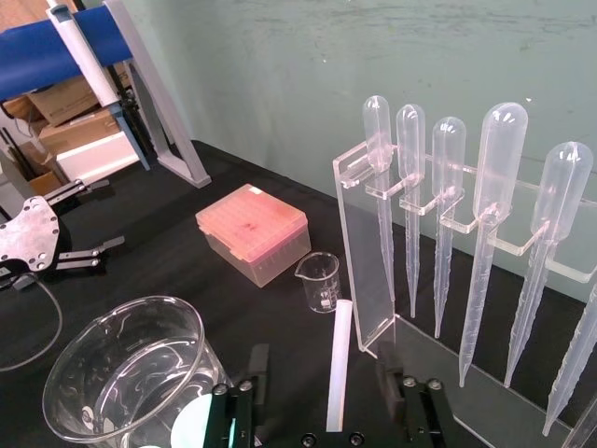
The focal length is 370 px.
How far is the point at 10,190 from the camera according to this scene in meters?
1.177

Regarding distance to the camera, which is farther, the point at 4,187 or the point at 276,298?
the point at 4,187

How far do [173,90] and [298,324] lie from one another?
134.0 cm

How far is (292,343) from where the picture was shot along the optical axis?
343 millimetres

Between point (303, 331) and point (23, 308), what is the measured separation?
36.4 cm

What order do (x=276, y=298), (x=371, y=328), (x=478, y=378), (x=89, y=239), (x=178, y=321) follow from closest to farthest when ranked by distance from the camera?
1. (x=178, y=321)
2. (x=478, y=378)
3. (x=371, y=328)
4. (x=276, y=298)
5. (x=89, y=239)

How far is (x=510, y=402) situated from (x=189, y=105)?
1.409m

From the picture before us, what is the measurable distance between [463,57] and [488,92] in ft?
0.212

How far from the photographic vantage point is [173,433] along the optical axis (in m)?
0.172

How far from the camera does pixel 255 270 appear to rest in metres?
0.387

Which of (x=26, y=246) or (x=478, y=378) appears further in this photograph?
(x=26, y=246)

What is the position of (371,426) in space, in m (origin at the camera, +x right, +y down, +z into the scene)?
(0.052, 0.147, 0.273)

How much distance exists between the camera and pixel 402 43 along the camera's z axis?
0.604 meters

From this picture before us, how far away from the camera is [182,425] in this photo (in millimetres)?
174

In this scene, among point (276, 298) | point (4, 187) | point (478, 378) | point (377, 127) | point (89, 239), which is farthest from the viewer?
point (4, 187)

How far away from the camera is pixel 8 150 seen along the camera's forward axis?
1.961 meters

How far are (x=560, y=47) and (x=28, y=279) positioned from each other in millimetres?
740

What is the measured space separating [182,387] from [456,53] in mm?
576

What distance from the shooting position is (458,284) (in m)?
0.360

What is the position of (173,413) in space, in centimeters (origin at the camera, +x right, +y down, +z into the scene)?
(-6.8, 9.7, 19.3)

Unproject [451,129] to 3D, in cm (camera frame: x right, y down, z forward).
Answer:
(6.2, -4.2, 15.3)

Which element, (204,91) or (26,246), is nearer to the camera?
(26,246)

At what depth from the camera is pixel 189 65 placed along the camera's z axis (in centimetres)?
121.7
